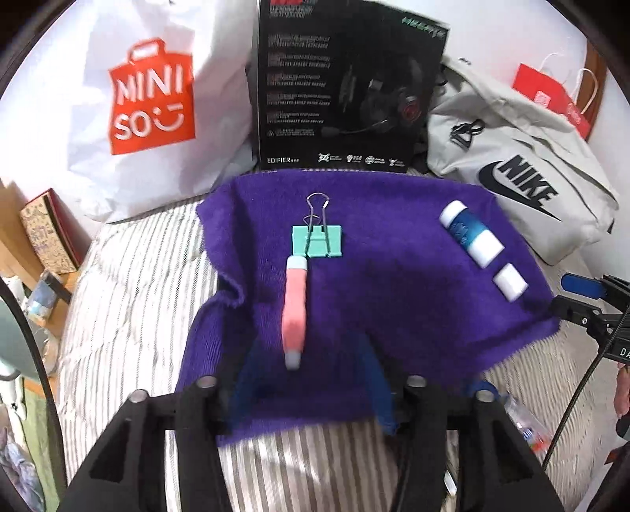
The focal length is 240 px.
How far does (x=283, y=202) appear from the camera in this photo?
23.0cm

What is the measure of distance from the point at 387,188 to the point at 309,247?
11.8cm

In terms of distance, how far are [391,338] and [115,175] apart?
0.294 metres

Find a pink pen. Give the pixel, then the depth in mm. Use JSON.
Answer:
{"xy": [294, 311], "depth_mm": 168}

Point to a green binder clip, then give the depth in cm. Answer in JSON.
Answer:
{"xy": [317, 240], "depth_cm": 20.4}

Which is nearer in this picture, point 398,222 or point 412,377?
point 412,377

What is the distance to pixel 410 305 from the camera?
0.189 metres

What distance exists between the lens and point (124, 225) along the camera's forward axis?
0.744ft

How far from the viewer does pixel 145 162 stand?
17.0cm

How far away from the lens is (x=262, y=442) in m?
0.130

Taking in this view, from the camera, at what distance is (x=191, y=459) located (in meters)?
0.042

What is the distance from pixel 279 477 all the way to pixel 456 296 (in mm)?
209

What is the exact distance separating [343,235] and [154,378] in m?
0.208

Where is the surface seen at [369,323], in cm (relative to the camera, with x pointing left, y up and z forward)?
(-4.4, -3.8, 17.8)

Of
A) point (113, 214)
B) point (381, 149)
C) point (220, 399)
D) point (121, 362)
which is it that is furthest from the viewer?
point (381, 149)

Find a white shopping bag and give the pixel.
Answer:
(130, 102)

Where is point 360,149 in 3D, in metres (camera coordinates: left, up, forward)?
(-0.064, 0.160, 0.278)

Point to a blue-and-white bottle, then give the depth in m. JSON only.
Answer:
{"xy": [471, 232], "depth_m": 0.211}

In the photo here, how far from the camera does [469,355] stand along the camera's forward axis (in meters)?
0.165

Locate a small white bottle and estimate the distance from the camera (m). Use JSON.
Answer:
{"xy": [511, 281], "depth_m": 0.189}

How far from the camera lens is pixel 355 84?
0.204m

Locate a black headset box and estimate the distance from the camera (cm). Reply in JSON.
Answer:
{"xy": [347, 90], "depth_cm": 21.1}

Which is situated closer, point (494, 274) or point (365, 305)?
point (365, 305)
